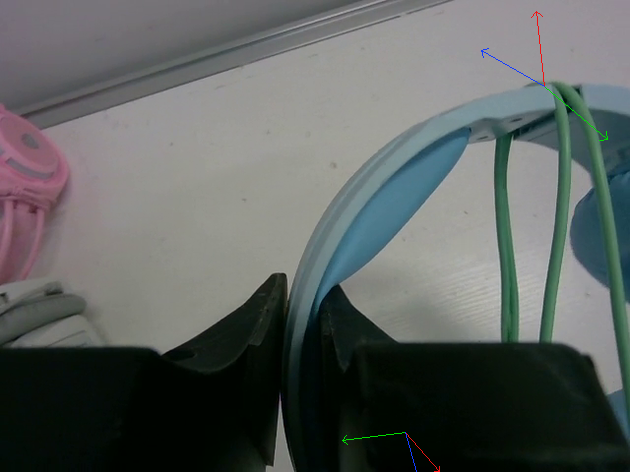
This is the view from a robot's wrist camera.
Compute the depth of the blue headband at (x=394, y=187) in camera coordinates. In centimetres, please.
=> Approximately 11.1 cm.
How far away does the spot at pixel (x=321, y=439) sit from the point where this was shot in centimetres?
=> Depth: 10.9 cm.
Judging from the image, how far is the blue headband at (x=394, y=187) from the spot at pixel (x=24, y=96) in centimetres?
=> approx 54.0 cm
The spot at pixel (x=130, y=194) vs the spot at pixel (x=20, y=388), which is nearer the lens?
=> The spot at pixel (x=20, y=388), it seems.
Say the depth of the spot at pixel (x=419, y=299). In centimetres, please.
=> About 35.3 cm.
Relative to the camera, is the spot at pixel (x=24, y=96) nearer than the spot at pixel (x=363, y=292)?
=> No.
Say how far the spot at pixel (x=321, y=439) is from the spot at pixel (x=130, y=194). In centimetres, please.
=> ~37.2 cm
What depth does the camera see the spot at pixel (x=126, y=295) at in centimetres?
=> Depth: 37.2 cm.
